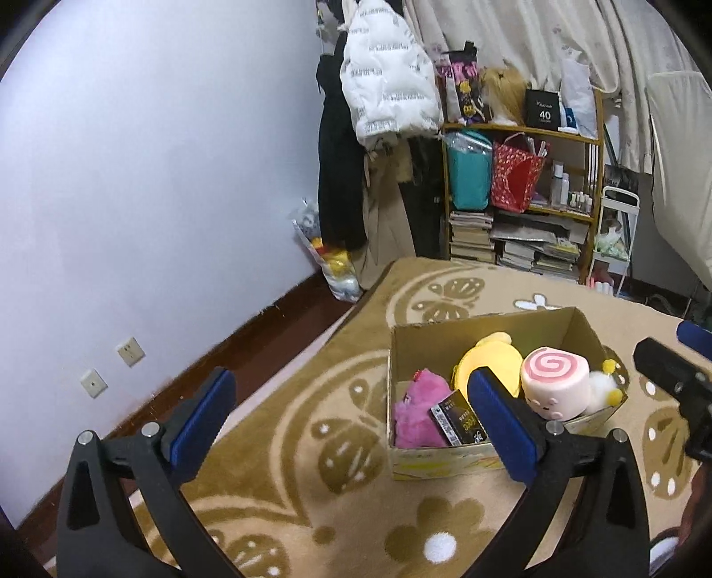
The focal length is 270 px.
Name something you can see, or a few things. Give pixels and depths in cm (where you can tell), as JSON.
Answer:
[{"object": "black packet", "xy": [458, 418], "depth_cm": 22.1}, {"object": "yellow plush", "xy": [489, 360]}, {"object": "cardboard box", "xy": [426, 463], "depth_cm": 19.6}, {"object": "magenta plush", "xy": [418, 405], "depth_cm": 25.6}, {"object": "pink swirl roll plush", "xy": [556, 382], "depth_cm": 18.3}, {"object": "shelf", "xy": [558, 213], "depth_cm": 84.5}]

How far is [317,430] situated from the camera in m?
0.322

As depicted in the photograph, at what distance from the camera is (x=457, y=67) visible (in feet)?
2.345

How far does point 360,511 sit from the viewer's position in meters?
0.218

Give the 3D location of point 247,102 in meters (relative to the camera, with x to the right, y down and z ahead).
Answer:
(-0.414, -0.737, 0.838)

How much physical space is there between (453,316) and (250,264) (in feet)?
2.867

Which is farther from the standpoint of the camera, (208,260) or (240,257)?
(240,257)

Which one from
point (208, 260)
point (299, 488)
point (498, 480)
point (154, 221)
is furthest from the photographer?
point (208, 260)

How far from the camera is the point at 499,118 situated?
0.837 meters

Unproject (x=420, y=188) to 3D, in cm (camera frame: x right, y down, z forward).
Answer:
(30.7, -45.9, 115.9)

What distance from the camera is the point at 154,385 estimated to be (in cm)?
81.2

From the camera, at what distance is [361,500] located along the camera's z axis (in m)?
0.229

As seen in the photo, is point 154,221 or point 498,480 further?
point 154,221

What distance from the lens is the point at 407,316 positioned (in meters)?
0.493

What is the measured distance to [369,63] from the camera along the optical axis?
0.658 metres

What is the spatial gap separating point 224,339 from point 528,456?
3.853ft

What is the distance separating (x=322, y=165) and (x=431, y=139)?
1.664 ft

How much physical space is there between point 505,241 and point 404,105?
0.722m
